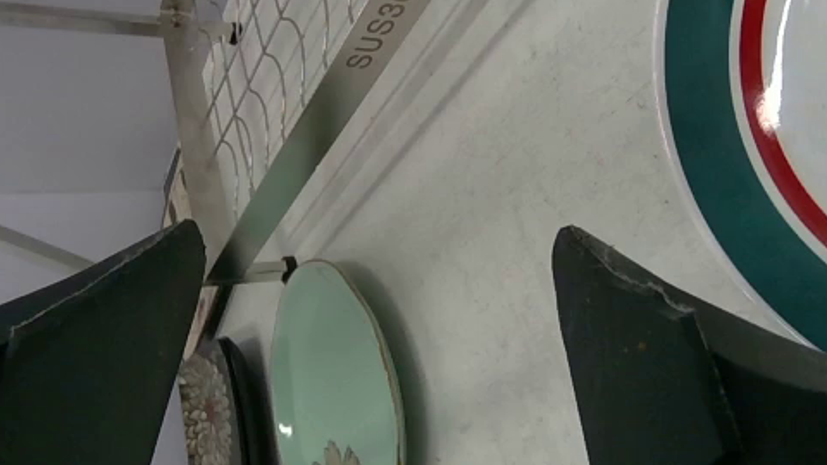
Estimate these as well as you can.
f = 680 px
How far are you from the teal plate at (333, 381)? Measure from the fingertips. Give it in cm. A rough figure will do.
35
